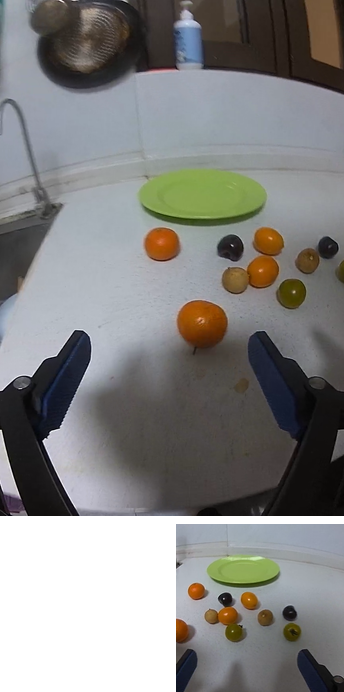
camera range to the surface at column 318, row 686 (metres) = 0.07
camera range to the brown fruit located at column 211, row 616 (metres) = 0.23
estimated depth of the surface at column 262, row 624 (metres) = 0.24
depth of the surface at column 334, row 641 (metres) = 0.23
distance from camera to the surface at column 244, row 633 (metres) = 0.23
